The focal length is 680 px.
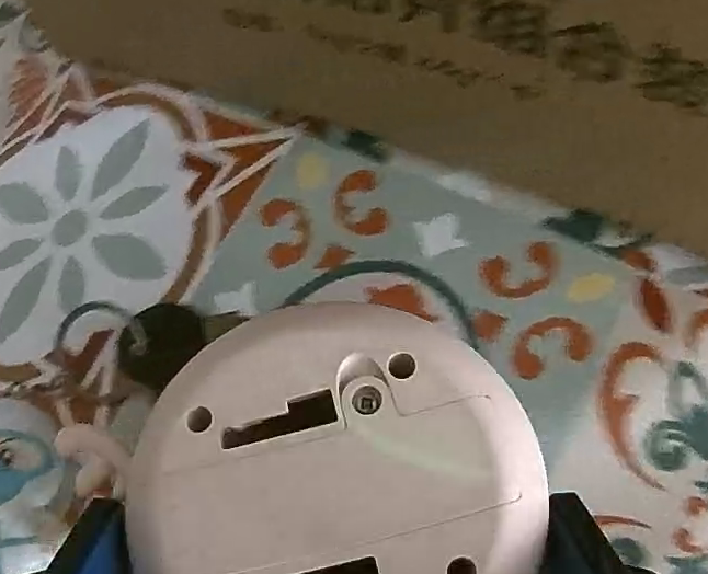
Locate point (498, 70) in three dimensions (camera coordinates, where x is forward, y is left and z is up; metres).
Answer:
(0.125, -0.028, 0.042)

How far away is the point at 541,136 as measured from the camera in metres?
0.137

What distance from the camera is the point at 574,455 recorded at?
0.438 ft

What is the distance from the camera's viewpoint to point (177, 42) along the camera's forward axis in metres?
0.166

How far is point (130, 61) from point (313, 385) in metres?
0.130

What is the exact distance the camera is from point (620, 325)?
0.144 metres

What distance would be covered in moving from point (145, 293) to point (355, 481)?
8.9cm

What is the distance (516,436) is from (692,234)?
73 mm

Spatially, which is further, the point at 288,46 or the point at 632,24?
the point at 288,46

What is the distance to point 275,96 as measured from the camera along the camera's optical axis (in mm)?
172

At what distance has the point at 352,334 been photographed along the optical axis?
0.108 metres

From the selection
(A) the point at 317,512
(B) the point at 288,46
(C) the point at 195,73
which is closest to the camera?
(A) the point at 317,512

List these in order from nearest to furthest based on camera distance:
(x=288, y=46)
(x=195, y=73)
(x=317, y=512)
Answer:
(x=317, y=512) → (x=288, y=46) → (x=195, y=73)

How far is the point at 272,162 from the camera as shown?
0.574 feet

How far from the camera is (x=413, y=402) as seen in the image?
0.103 m

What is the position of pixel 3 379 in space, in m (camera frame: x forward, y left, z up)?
(0.159, 0.092, -0.023)

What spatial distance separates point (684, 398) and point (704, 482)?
1.9 centimetres

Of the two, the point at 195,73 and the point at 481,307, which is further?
the point at 195,73

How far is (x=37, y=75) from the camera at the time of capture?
20.7cm

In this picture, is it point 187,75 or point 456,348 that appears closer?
point 456,348

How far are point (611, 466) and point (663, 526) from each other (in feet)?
0.058

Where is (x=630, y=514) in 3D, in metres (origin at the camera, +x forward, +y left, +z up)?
(0.126, -0.058, -0.046)

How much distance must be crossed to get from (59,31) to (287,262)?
4.24 inches
